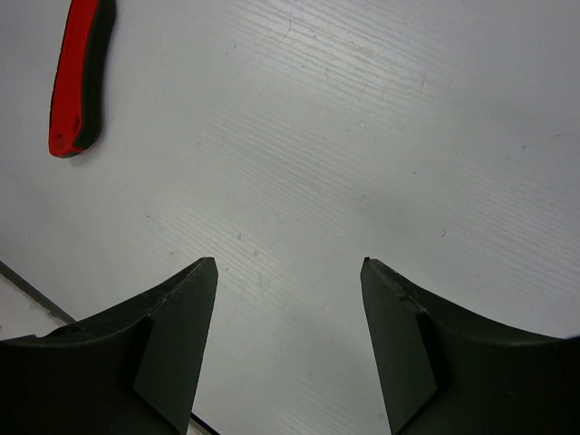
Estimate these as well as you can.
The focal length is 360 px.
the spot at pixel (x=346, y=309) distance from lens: 9.5 in.
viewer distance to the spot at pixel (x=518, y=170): 8.1 in.
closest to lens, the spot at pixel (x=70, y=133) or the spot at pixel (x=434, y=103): The spot at pixel (x=434, y=103).
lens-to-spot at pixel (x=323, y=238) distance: 9.6 in.
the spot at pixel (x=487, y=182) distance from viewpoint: 8.4 in.
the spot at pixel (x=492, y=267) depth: 8.4 in.
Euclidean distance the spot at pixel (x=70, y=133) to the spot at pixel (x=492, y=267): 12.4 in.
